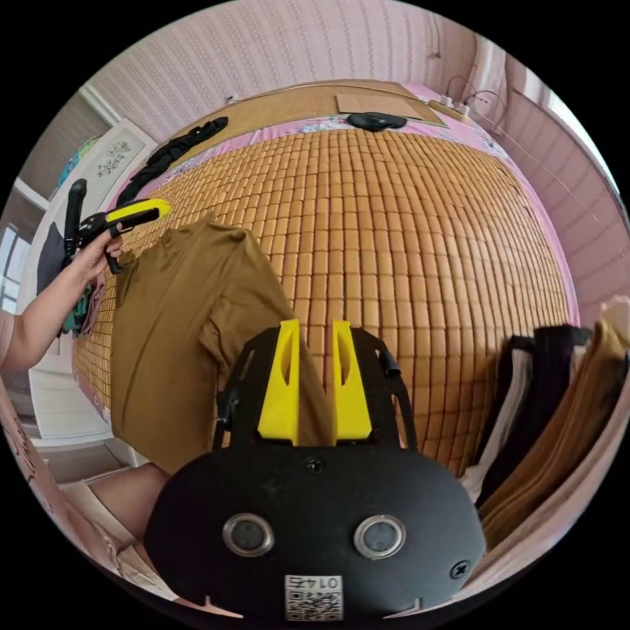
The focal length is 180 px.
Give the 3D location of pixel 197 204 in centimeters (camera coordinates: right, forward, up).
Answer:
(-34.6, 41.6, 34.1)

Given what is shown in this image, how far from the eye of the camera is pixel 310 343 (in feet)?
0.908

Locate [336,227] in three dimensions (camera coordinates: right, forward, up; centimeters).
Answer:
(4.1, 31.0, 16.9)

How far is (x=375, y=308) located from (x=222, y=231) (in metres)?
0.359

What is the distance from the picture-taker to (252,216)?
1.162ft

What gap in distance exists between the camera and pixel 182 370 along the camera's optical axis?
0.308m

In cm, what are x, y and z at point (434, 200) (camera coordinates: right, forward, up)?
(25.1, 28.4, 24.7)

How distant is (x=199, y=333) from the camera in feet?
1.038

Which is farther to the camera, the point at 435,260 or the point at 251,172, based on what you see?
the point at 251,172

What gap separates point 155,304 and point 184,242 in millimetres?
173

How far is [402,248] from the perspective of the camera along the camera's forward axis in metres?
0.279

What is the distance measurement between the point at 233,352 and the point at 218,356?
3.3 cm

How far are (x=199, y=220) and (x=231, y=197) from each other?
10.4cm

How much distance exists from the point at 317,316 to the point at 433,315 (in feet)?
0.599

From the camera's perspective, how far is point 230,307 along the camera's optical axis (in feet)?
1.024

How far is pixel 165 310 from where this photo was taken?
34.6 cm

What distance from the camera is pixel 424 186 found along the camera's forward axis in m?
0.295

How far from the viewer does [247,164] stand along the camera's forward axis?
1.363 ft

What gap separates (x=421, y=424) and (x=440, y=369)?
89mm

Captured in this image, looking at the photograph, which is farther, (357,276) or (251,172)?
(251,172)

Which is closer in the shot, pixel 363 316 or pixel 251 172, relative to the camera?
pixel 363 316
